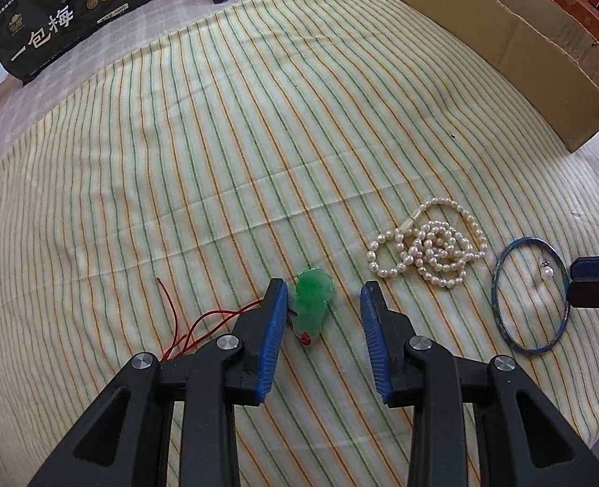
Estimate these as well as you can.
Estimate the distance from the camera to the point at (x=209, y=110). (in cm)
The depth is 16.0 cm.
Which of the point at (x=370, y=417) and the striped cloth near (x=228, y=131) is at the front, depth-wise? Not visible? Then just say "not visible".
That's the point at (x=370, y=417).
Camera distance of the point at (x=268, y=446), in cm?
I'd say 10.9 cm.
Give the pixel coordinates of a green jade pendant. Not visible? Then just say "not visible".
(x=314, y=300)
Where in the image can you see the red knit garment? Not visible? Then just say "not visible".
not visible
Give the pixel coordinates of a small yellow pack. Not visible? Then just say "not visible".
not visible
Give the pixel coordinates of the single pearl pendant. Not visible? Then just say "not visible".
(x=546, y=272)
